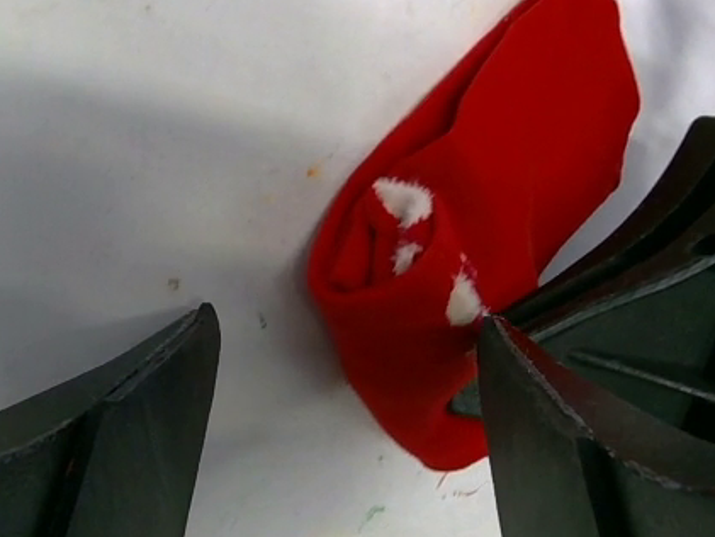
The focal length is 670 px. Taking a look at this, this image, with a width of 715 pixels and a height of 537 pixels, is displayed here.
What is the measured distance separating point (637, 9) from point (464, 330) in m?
0.15

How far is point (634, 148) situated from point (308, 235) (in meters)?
0.15

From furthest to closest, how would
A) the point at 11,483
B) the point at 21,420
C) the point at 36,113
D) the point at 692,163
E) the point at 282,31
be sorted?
the point at 692,163 → the point at 282,31 → the point at 36,113 → the point at 21,420 → the point at 11,483

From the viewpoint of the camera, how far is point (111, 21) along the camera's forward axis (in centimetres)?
12.8

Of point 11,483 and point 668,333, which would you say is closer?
point 11,483

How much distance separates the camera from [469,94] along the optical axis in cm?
18.4

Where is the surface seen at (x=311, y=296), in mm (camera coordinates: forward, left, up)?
(173, 12, -7)

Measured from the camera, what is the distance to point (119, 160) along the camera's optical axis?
135 mm

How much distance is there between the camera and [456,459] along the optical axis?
19.6 centimetres

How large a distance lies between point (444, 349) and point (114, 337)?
79 mm

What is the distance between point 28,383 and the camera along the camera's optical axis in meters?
0.13

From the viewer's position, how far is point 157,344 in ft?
0.39

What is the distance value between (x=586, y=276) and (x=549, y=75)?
6.4 centimetres

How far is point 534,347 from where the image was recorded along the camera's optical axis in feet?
0.40

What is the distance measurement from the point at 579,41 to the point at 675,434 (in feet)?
0.53

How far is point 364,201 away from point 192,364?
0.06 meters

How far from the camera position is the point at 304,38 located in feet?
0.51

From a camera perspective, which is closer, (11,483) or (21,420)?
(11,483)

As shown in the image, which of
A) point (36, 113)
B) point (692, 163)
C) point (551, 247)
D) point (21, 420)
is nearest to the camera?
point (21, 420)

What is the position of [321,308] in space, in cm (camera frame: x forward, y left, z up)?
(16.9, 0.9, -1.0)

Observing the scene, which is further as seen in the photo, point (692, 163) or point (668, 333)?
point (692, 163)

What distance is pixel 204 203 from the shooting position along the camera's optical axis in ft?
0.49

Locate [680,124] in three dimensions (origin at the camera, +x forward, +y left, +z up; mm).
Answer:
(276, -137, 61)
